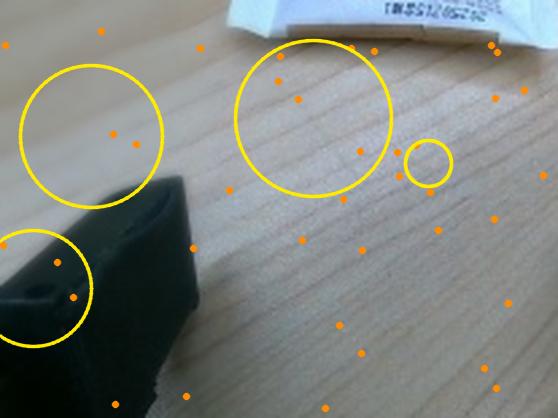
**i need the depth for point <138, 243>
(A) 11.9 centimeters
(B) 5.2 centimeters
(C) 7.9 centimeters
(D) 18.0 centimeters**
(C) 7.9 centimeters

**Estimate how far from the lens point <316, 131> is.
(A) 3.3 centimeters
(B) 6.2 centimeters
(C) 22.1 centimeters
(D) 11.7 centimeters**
(D) 11.7 centimeters

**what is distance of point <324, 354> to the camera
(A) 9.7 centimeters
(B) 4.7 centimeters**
(A) 9.7 centimeters

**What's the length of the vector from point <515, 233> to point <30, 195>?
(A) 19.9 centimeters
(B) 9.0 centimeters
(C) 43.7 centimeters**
(B) 9.0 centimeters

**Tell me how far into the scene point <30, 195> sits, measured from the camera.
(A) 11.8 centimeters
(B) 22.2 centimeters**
(A) 11.8 centimeters

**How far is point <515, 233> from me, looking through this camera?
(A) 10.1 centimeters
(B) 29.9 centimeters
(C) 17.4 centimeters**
(A) 10.1 centimeters

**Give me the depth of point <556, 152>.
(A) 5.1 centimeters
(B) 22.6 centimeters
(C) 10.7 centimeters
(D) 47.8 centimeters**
(C) 10.7 centimeters

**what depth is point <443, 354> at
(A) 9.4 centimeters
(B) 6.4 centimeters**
(A) 9.4 centimeters

